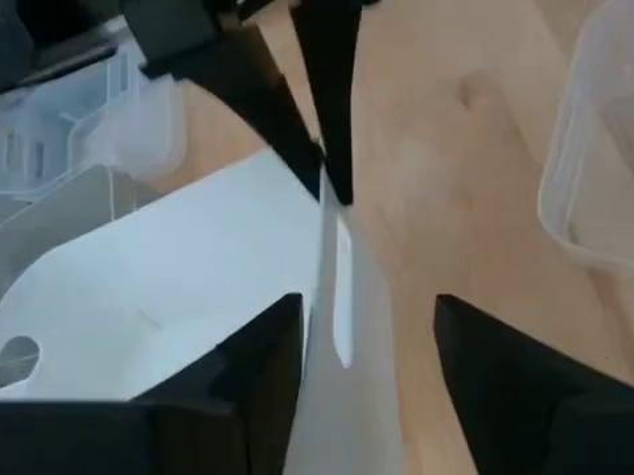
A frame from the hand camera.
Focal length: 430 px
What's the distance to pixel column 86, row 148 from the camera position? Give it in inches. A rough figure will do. 21
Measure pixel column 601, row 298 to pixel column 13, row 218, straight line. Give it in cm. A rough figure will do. 50
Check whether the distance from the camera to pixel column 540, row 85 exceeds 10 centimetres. Yes.
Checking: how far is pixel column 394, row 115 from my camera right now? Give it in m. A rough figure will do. 0.36
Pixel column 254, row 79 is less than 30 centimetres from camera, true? Yes.
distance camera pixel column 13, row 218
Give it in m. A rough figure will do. 0.42
